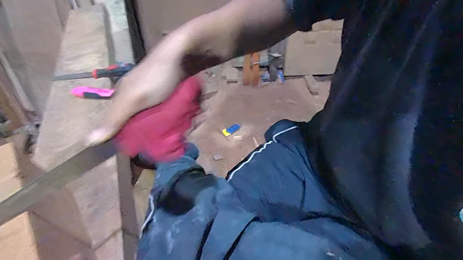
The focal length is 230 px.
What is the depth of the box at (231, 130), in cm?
149.1
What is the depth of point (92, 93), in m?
0.50
